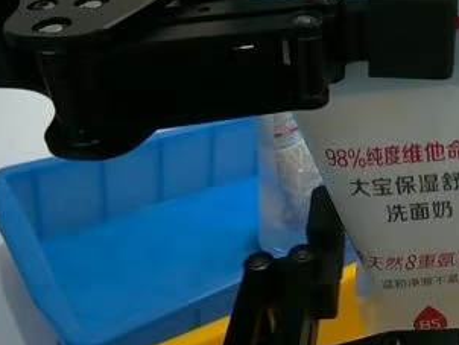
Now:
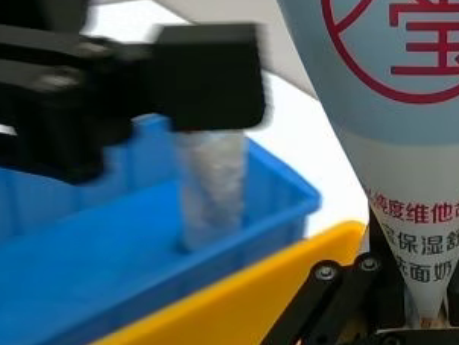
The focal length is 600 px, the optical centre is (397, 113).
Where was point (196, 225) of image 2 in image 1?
[274, 226]
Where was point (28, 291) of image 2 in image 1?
[113, 276]
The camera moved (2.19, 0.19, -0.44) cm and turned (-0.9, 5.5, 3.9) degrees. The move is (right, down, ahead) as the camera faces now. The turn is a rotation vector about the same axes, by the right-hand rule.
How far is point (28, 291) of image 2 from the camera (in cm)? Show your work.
In image 1: (113, 276)
Lens distortion: too large to triangulate
Estimated depth ≈ 42.7 cm
